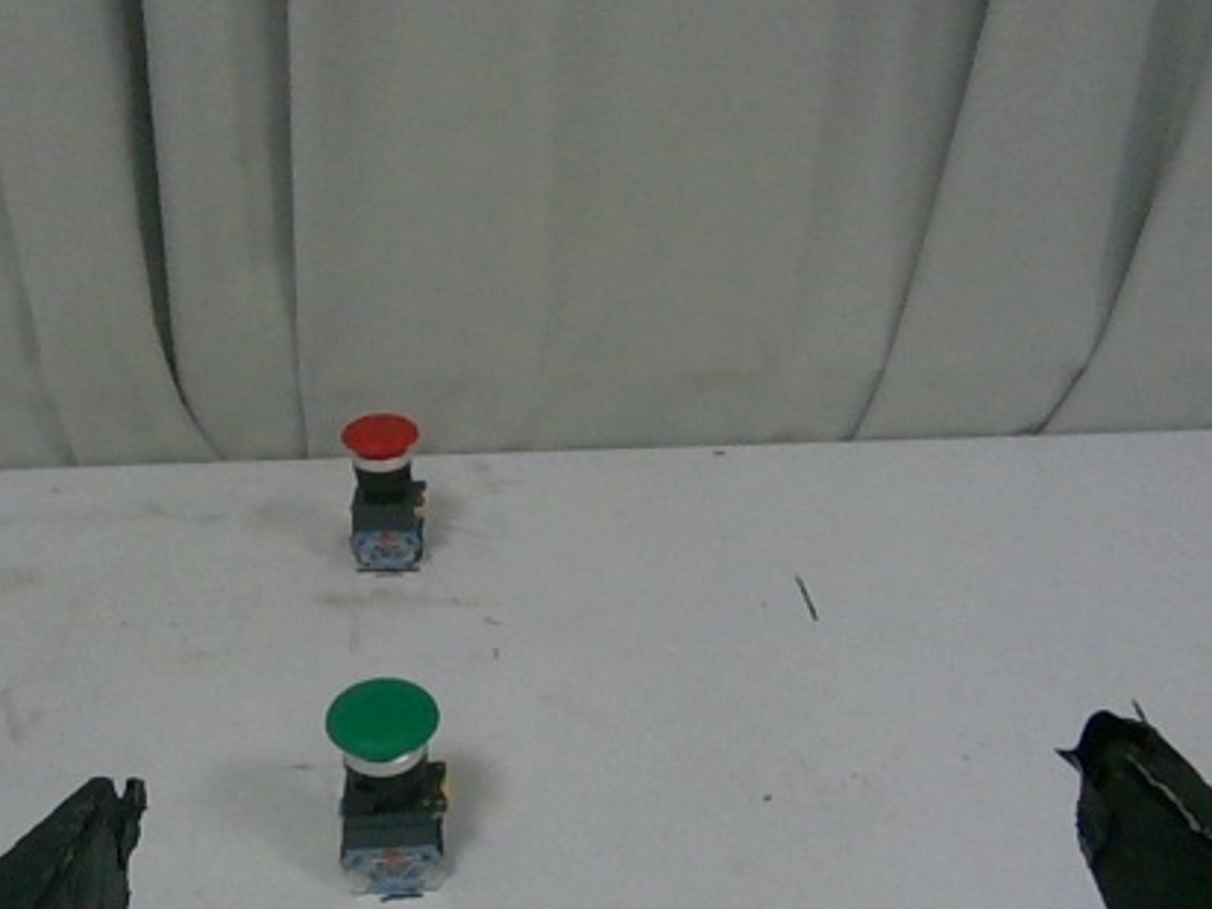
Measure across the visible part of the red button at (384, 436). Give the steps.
Actual size ≈ 3.6 cm
Edge pixels: (341, 436), (415, 436)
Size in pixels = 415 - 341 = 74 px
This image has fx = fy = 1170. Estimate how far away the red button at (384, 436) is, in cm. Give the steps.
Depth = focal length × actual size / size in pixels = 1170 × 3.6 / 74 = 56.9 cm
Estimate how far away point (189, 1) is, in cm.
53.9
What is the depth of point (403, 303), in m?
0.637
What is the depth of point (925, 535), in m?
0.618
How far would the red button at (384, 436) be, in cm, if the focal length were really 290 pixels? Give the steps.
Depth = focal length × actual size / size in pixels = 290 × 3.6 / 74 = 14.1 cm
